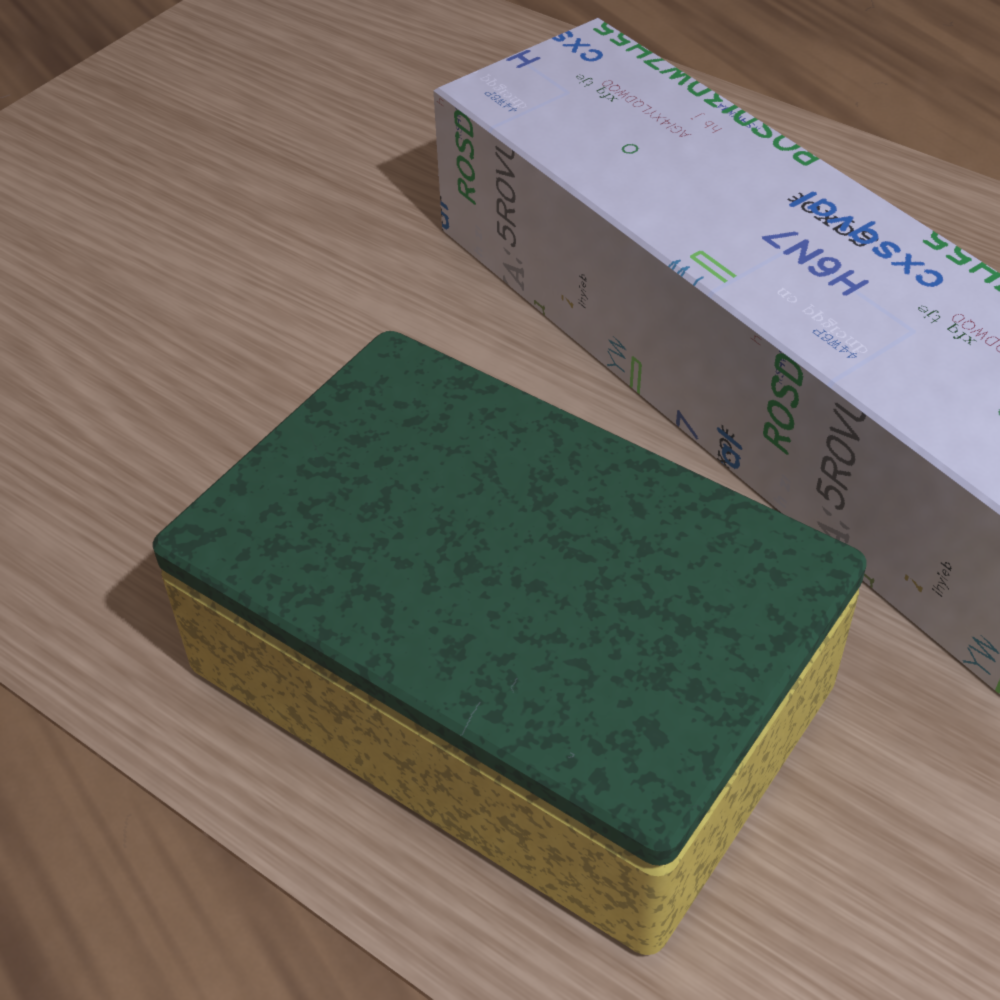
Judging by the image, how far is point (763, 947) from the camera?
21.6 cm

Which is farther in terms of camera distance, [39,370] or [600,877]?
[39,370]

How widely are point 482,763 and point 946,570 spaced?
8.8cm

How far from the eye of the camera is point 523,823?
20.8 cm

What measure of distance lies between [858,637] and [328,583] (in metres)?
0.10

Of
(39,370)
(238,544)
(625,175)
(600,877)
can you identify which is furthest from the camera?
(39,370)

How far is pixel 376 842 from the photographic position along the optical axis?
0.749 feet

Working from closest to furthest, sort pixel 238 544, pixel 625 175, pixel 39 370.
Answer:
1. pixel 238 544
2. pixel 625 175
3. pixel 39 370

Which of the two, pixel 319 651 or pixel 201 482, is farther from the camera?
pixel 201 482

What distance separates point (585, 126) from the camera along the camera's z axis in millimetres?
291

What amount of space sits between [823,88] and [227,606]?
8.97 inches

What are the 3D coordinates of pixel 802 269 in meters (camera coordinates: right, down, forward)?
(0.055, -0.042, 0.260)

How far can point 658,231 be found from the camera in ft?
0.88

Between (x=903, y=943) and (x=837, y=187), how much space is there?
140 millimetres

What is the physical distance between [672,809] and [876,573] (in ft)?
0.27

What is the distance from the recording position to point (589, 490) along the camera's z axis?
230mm

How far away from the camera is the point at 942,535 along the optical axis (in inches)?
9.27

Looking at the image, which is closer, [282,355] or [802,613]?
[802,613]

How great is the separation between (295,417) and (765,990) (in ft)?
0.38

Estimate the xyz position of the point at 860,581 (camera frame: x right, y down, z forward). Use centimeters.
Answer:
(5.5, 1.2, 22.1)

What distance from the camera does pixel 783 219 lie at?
0.885 ft

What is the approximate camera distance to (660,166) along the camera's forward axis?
0.924 feet

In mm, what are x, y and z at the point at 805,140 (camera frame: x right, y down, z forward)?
(74, -87, 351)
